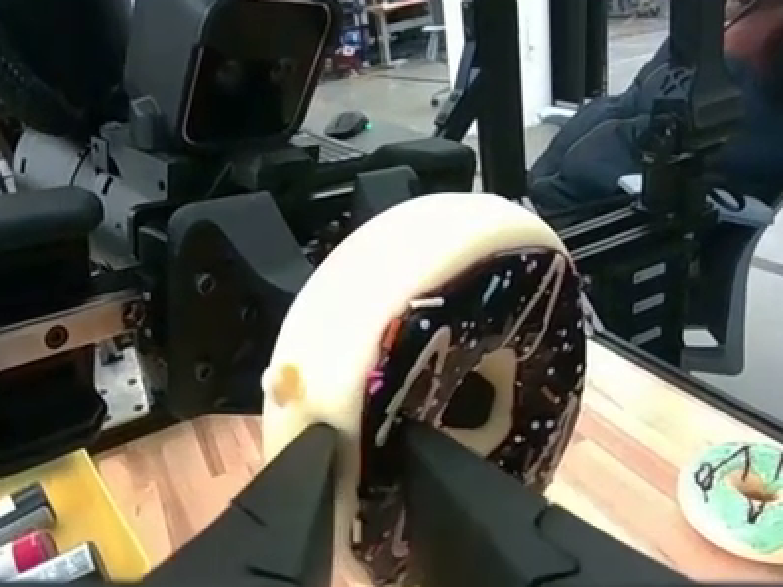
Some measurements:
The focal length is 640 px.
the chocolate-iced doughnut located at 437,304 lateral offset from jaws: 1 centimetre right
